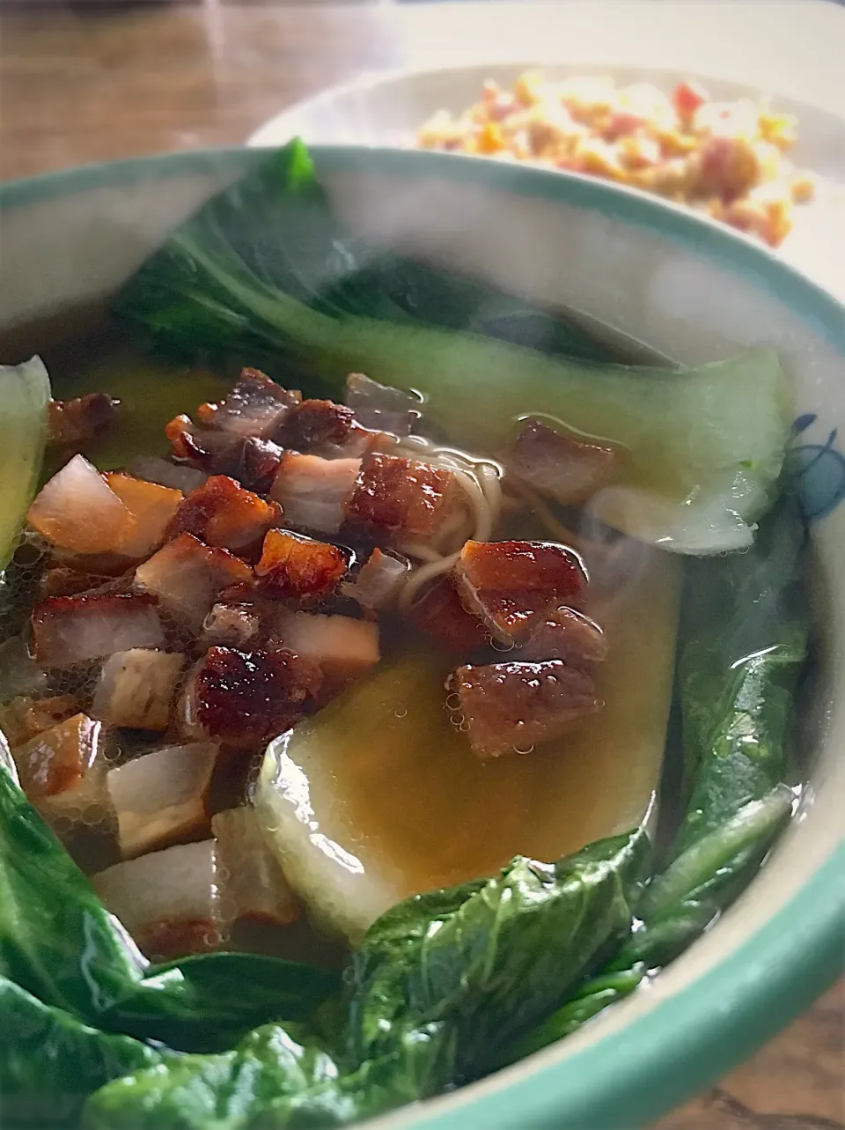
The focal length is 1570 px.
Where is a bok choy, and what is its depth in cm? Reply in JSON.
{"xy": [459, 354], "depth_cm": 26.0}
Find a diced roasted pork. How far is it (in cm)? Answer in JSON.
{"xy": [521, 704], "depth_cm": 21.1}
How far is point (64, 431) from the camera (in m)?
0.26
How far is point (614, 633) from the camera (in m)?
0.22
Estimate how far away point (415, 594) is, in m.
0.23
